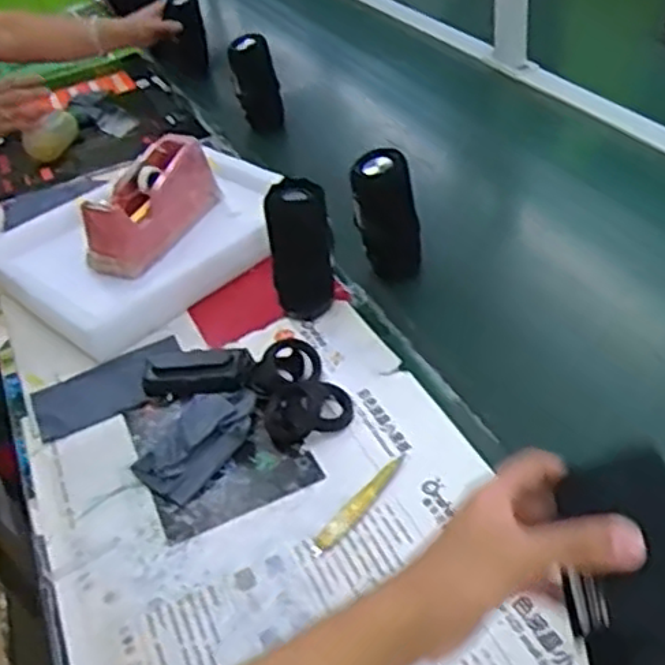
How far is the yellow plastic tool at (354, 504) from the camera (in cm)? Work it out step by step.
Opposite edges: (314, 547), (404, 457)
Real size across the view ≈ 10.8 cm
Size in pixels = √((404 - 314)² + (547 - 457)²) = 127 px
Focal length ≈ 790 px
Depth = focal length · real size / size in pixels = 790 · 10.8 / 127 = 67.2 cm
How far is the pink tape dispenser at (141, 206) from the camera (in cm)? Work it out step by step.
Opposite edges: (87, 259), (206, 157)
Real size across the view ≈ 20.0 cm
Size in pixels = √((206 - 87)² + (259 - 157)²) = 157 px
Depth = focal length · real size / size in pixels = 790 · 20.0 / 157 = 100.6 cm
